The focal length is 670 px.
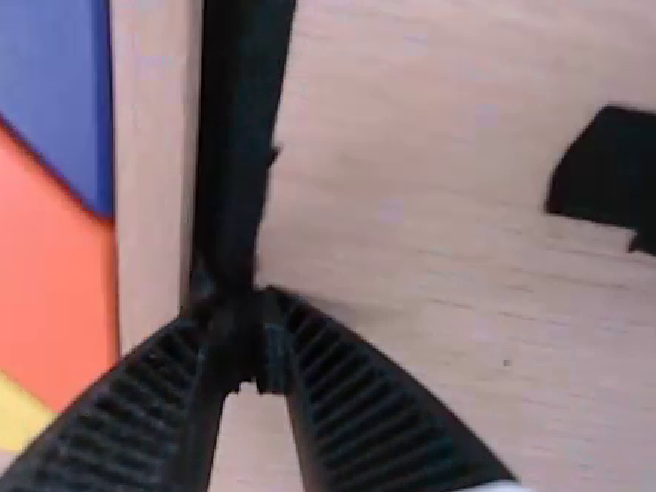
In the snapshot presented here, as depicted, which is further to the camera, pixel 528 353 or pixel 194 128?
pixel 528 353

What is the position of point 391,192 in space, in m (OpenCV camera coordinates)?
(0.010, -0.009, 0.107)

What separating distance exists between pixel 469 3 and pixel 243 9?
0.102 ft

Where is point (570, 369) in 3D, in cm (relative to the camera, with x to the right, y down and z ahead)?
(4.4, 2.2, 12.7)

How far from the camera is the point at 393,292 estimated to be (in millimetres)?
118

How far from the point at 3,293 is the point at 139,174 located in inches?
1.54

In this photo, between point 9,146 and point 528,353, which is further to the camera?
point 528,353

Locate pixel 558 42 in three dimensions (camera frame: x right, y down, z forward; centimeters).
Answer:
(3.2, -2.8, 9.4)

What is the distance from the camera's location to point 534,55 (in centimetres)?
9.5

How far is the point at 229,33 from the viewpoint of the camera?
9.4 centimetres

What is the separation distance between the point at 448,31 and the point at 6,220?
0.08 m

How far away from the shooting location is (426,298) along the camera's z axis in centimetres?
11.9

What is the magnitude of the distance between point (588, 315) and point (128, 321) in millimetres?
81

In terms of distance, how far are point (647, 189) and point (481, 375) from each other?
0.146 ft

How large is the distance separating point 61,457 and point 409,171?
6.4 cm

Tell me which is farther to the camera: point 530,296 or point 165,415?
point 530,296

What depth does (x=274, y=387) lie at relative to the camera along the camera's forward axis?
113 mm

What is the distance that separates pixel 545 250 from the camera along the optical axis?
4.44 inches

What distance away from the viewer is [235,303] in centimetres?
11.8

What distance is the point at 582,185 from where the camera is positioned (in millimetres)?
106

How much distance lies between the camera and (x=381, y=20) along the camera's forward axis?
0.305ft
